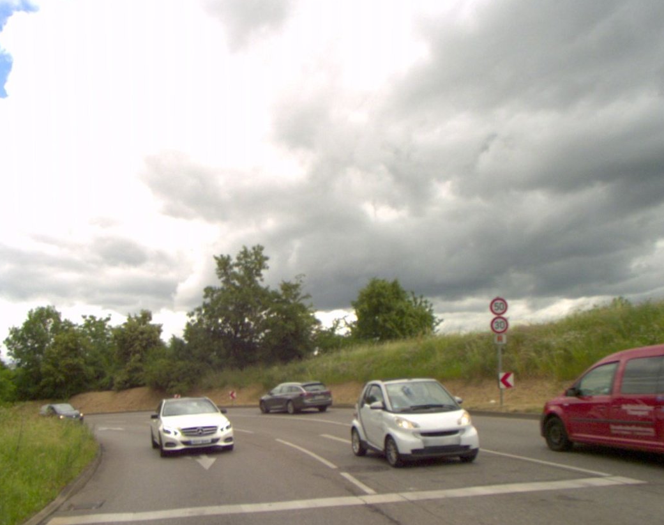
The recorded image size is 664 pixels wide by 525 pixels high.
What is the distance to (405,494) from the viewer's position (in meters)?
7.80

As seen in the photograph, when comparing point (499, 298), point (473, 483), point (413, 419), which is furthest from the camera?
point (499, 298)

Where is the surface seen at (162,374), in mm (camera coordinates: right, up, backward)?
(-14213, -8945, -45988)

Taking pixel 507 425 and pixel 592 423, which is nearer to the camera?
pixel 592 423

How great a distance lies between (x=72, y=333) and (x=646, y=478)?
52.9 meters

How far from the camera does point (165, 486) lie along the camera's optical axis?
9.49 m

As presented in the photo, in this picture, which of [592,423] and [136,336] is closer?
[592,423]

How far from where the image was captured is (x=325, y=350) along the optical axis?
45.0 m

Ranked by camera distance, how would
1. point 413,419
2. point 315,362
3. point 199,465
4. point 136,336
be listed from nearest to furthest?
point 413,419 → point 199,465 → point 315,362 → point 136,336

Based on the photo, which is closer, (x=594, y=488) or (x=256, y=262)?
(x=594, y=488)

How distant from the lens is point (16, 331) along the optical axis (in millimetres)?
55425

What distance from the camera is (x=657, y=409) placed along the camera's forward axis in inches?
345

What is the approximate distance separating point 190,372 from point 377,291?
15968 millimetres

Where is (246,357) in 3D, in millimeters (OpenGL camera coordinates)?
(-7348, -7762, -47505)

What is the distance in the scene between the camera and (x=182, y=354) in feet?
152

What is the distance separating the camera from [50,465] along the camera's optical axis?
9.60 m

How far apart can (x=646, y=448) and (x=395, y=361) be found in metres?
22.8

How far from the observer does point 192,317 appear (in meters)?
47.7

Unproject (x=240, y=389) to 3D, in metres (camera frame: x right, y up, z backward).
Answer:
(-6.99, -9.26, -41.90)

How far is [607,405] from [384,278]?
37.6m

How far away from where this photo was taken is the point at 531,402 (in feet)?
67.6

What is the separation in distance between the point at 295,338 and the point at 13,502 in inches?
1431

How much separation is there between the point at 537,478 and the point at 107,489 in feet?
23.2
